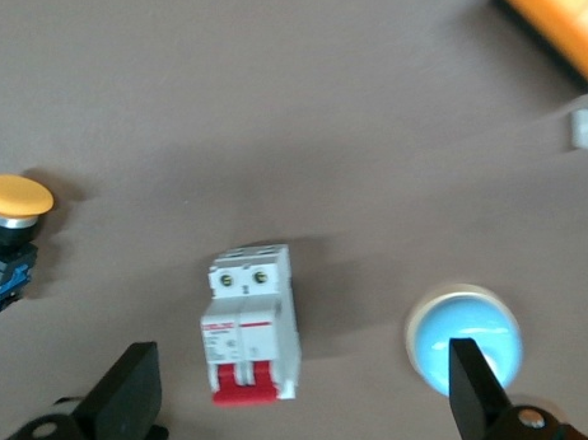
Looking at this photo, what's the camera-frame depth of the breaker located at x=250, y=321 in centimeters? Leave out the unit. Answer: 23.7
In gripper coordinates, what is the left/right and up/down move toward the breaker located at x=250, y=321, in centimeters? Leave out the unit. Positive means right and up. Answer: -3.0, -2.2
